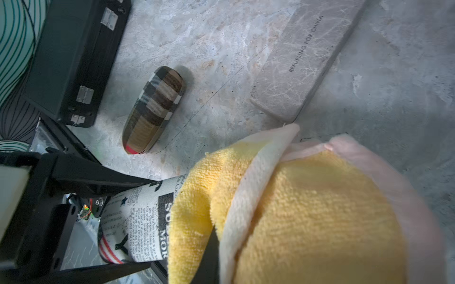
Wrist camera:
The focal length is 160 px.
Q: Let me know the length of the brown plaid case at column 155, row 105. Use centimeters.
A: I make the brown plaid case at column 155, row 105 about 16.6 centimeters.
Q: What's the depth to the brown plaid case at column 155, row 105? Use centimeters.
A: That's 27.4 centimeters.
